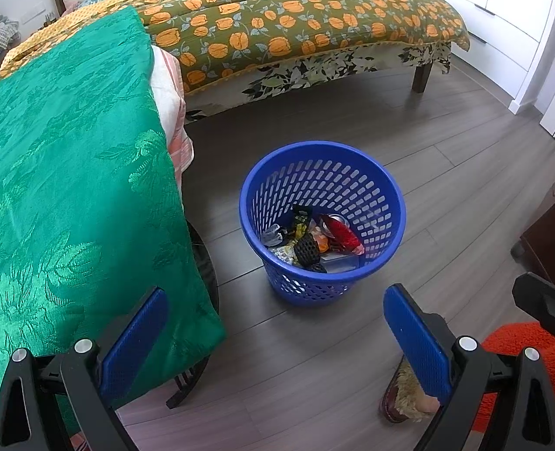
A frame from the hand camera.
- Estimate depth: pixel x=81, y=313.
- around 10.1 centimeters
- pixel x=437, y=359 further than 10 centimeters from cam
Answer yes or no.
- no
- Is the distance from the camera to pixel x=285, y=228 smaller than the distance from the camera to pixel x=272, y=193? Answer yes or no.
- no
- Checking: how far is pixel x=60, y=296 from my camera right now?
- around 9.8 centimeters
- What depth would a depth sensor at the camera report for pixel x=175, y=98?
- around 18.7 centimeters
- How far back from the lens is pixel x=241, y=264?
- around 61.0 centimeters
- Distance, pixel x=272, y=193 to pixel x=241, y=264?
- around 20.5 centimeters
